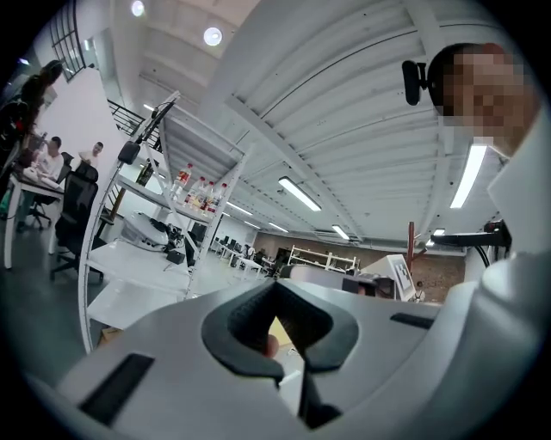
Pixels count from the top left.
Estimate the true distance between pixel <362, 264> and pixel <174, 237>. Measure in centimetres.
543.2cm

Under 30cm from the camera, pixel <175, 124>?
No

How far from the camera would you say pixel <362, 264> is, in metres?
4.165m

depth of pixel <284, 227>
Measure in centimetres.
585.1cm

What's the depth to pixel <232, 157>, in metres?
0.786m

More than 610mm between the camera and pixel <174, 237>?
Yes

